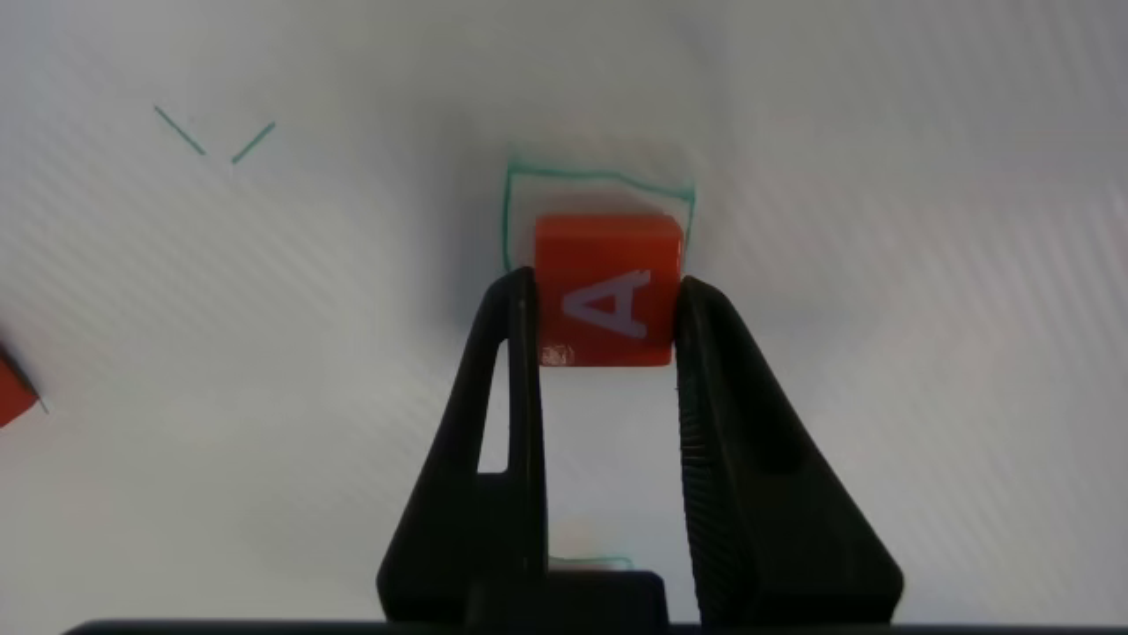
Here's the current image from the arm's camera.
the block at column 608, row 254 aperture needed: 0.028 m
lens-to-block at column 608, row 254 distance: 0.113 m
